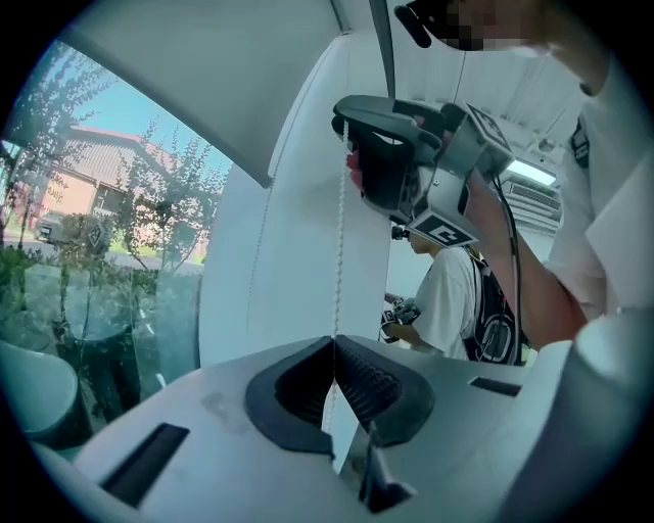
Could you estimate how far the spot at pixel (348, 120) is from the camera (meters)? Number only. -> 0.120
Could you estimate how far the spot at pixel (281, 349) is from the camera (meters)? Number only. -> 0.081
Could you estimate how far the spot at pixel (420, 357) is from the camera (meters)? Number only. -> 0.065
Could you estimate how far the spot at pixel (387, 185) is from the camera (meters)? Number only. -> 0.145
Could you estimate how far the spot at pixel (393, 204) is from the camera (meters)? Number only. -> 0.146
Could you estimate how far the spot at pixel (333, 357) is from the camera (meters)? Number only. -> 0.095
